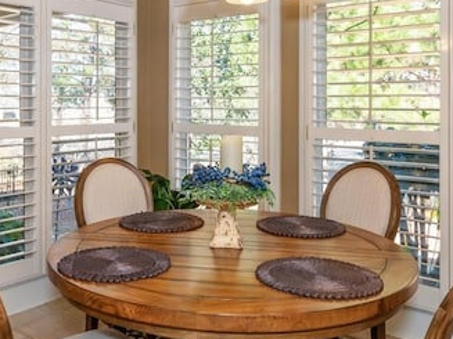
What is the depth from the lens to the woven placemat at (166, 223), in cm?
228.5
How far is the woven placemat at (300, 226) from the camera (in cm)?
219.9
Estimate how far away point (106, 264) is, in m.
1.681
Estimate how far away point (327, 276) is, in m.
1.550
